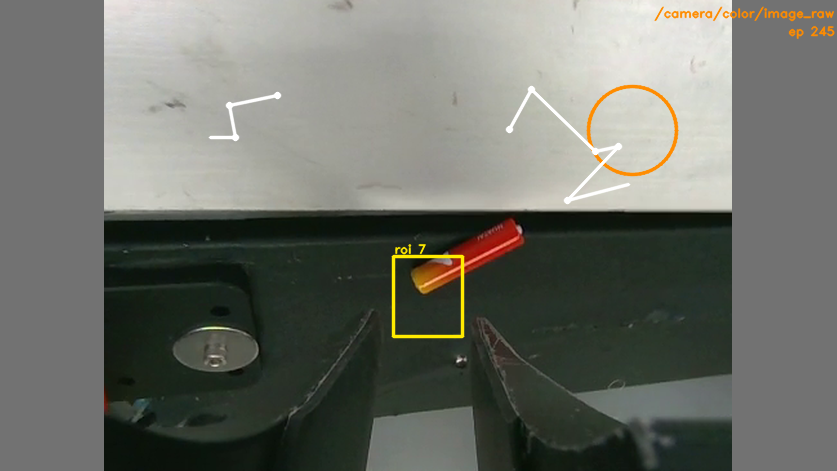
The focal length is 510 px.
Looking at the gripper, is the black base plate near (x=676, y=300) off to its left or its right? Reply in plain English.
Looks like right.

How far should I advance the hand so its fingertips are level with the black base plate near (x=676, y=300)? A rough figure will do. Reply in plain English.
0.07 m along the approach axis.

